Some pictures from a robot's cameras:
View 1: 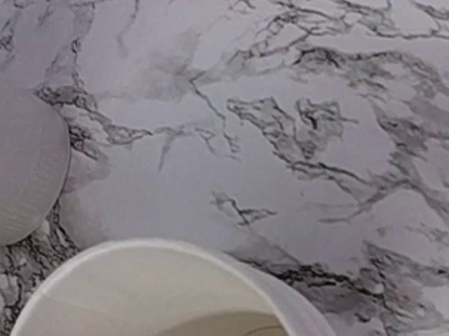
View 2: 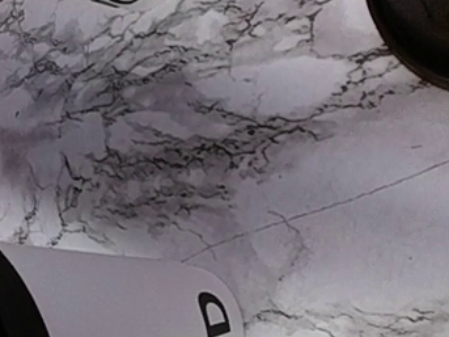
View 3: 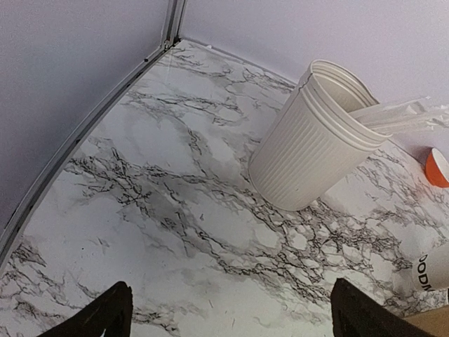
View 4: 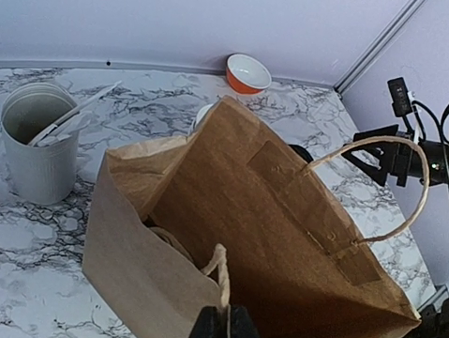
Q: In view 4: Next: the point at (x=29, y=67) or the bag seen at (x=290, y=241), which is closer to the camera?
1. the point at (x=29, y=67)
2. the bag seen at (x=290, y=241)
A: 2
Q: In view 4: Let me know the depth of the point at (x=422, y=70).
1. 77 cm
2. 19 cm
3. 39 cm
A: 1
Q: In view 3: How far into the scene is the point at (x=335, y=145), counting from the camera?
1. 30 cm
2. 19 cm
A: 2
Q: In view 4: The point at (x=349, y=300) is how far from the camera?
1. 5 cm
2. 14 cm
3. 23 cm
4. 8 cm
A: 3
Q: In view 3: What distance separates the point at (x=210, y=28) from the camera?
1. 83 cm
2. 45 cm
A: 2
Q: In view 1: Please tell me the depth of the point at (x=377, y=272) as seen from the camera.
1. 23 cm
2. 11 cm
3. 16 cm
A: 1
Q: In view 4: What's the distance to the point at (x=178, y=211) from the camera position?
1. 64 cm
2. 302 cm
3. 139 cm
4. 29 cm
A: 4
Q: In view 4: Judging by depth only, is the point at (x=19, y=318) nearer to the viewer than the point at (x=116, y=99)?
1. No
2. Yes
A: 2
